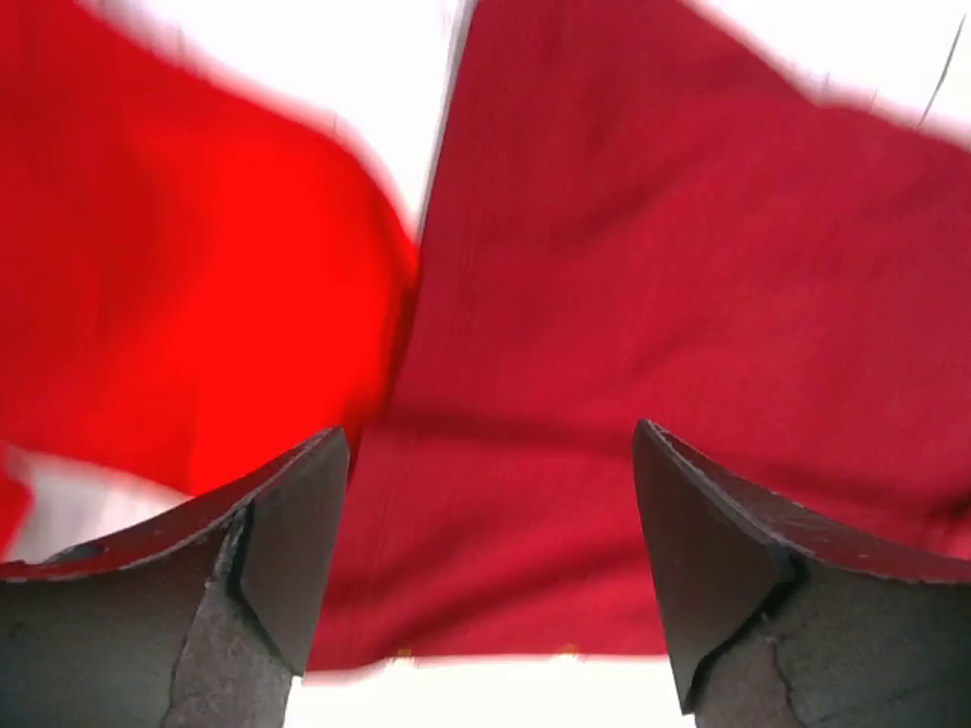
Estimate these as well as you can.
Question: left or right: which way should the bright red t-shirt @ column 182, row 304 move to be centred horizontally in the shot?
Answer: Right.

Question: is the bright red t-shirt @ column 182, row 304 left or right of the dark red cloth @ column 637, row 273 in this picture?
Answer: Left.

